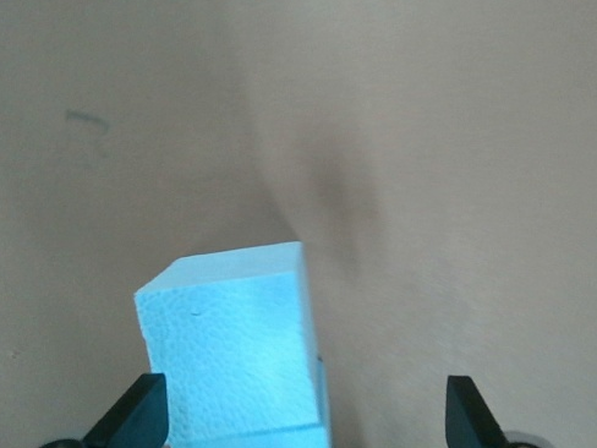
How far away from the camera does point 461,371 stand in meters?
0.234

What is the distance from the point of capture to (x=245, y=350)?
17.6 centimetres

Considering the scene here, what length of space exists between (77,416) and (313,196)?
6.38 inches

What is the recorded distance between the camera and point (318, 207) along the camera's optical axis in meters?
0.226

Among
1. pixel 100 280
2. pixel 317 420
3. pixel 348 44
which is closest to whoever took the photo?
pixel 317 420

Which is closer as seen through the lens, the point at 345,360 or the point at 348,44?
the point at 348,44

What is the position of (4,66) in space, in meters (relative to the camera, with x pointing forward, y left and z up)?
(0.224, 0.132, 0.071)

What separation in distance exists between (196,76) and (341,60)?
67 millimetres

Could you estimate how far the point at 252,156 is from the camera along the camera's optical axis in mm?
224

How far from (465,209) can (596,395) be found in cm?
12.2

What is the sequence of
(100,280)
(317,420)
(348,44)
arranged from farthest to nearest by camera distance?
(100,280), (348,44), (317,420)

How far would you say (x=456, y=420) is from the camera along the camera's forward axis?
0.135 metres

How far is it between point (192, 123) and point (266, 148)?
1.40 inches

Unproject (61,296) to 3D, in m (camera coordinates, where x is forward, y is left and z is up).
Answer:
(0.238, 0.114, -0.035)

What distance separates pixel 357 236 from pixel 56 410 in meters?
0.173

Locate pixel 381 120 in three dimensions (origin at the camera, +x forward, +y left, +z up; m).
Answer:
(0.219, -0.039, 0.048)

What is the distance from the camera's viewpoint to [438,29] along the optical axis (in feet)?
0.695

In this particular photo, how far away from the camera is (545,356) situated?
231 millimetres

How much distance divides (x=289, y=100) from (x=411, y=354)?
0.450 ft

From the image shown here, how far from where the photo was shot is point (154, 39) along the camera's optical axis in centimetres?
21.9

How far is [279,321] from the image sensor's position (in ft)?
0.568

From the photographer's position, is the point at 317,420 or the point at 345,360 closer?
the point at 317,420
